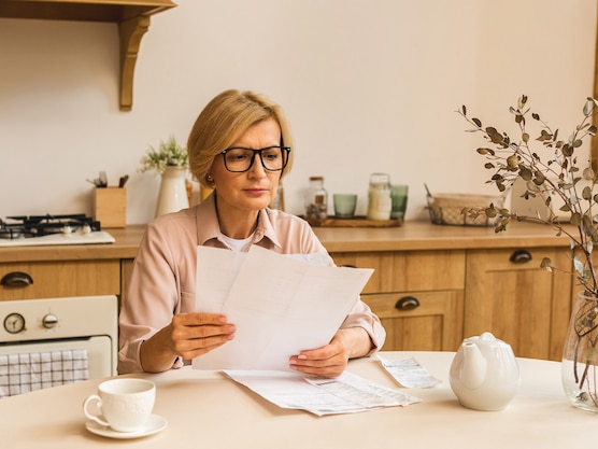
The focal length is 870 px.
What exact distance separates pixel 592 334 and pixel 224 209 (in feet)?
2.81

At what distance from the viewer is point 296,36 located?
3.36 metres

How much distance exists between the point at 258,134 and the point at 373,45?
1704 millimetres

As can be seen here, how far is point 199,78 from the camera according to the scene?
3225 mm

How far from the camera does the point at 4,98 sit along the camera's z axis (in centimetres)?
298

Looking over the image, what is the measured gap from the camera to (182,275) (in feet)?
6.19

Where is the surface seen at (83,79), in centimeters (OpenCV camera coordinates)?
(-76, -51, 308)

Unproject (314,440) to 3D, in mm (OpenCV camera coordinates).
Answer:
(23, 320, 1292)

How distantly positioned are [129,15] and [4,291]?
1.03 m

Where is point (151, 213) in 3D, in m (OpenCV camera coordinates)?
(-0.55, -0.04, 3.22)

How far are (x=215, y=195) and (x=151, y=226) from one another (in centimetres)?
18

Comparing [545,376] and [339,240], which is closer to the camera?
[545,376]

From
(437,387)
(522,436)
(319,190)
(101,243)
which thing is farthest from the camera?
(319,190)

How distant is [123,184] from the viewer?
3.08 m

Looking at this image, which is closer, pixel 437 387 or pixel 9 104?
pixel 437 387

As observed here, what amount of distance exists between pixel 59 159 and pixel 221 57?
707 millimetres

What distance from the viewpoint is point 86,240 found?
8.60ft

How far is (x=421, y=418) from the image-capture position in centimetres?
141

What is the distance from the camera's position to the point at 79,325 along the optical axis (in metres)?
2.55

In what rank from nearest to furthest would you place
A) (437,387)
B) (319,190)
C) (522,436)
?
(522,436) < (437,387) < (319,190)

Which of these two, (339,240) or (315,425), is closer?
(315,425)

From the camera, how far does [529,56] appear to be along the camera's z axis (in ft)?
12.2

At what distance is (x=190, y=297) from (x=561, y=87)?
2469 millimetres
